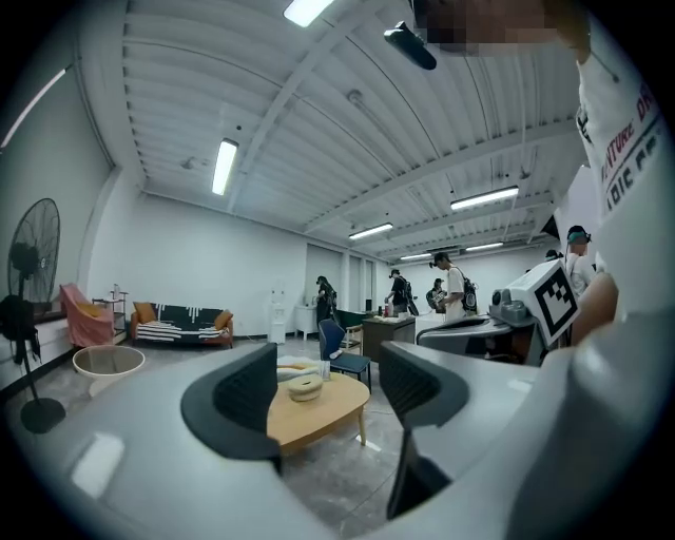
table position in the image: (327, 412)
